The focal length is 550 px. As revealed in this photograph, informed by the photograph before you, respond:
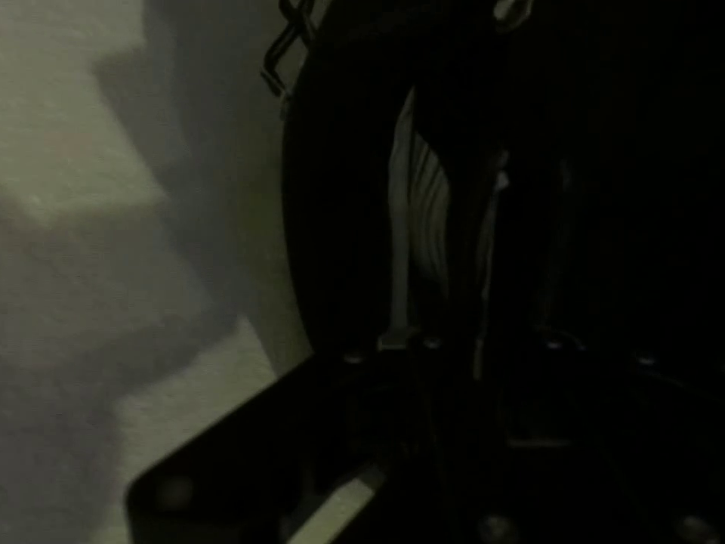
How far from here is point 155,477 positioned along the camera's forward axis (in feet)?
0.278

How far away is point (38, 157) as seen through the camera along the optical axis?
16.8 cm

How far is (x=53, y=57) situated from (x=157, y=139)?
39 mm

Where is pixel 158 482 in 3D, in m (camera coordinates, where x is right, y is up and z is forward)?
(-0.031, -0.032, 0.084)

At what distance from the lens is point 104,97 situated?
0.184 metres

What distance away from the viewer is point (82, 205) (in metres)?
0.176

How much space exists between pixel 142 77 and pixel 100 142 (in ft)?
0.097

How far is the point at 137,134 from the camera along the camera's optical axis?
0.190 metres

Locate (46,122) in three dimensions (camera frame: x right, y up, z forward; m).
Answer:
(-0.098, 0.046, 0.171)

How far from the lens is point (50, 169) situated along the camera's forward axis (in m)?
0.170

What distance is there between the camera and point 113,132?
0.607 feet

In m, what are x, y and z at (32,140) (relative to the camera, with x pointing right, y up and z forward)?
(-0.100, 0.040, 0.168)

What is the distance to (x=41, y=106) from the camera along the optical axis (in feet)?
0.560

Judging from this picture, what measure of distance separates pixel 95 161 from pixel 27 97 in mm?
26

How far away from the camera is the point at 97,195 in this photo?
17.9cm
